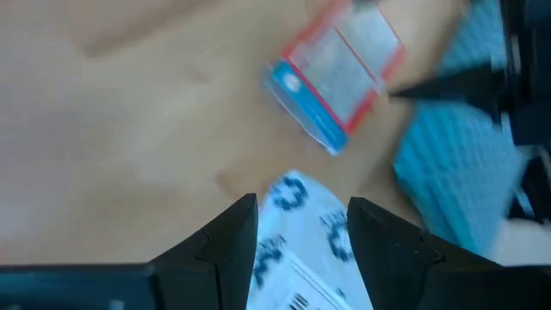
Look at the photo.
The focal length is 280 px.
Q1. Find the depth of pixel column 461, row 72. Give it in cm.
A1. roughly 20.1cm

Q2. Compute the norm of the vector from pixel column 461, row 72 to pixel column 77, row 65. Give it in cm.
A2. roughly 25.0cm

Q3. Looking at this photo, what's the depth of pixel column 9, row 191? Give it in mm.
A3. roughly 136mm

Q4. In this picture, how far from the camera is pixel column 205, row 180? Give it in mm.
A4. roughly 190mm

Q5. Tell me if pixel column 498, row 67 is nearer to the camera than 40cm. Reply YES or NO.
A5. YES

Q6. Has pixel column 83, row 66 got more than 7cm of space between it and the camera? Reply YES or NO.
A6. YES

